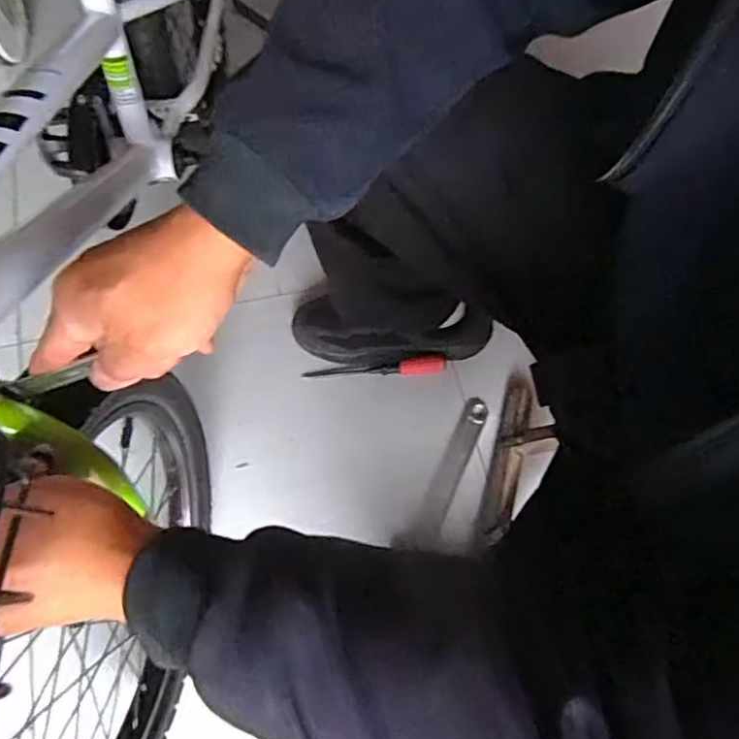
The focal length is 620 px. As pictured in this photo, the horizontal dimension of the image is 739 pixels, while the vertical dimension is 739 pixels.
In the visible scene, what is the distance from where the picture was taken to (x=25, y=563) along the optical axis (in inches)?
11.46

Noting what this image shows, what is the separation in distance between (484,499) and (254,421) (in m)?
0.328

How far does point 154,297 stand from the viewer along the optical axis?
31.3 cm

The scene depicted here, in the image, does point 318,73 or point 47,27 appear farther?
point 47,27

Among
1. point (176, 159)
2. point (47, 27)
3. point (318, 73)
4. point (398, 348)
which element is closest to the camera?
point (318, 73)

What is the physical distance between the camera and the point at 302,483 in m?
0.832

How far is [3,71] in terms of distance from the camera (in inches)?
40.87

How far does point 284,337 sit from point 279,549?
59.1 cm

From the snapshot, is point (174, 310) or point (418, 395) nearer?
point (174, 310)

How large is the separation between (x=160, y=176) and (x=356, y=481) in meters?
0.451

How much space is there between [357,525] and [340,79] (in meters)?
0.618

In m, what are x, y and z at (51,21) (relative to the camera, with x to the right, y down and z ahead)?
(-0.528, -0.579, 1.025)

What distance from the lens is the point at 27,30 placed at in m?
1.002

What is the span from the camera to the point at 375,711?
0.803ft

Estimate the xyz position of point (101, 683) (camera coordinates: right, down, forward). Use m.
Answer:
(-0.235, 0.276, 0.542)

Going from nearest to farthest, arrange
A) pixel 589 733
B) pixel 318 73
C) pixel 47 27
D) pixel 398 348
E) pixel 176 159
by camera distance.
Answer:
1. pixel 589 733
2. pixel 318 73
3. pixel 176 159
4. pixel 398 348
5. pixel 47 27

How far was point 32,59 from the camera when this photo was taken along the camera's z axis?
101.9 cm

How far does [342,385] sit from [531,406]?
0.866ft

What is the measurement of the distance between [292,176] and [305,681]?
0.235 meters

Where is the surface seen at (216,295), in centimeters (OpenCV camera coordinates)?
(-8.1, -3.9, 32.6)

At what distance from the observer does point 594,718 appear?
0.724ft

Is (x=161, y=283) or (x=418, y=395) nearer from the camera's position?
(x=161, y=283)

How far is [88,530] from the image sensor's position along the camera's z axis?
300 millimetres
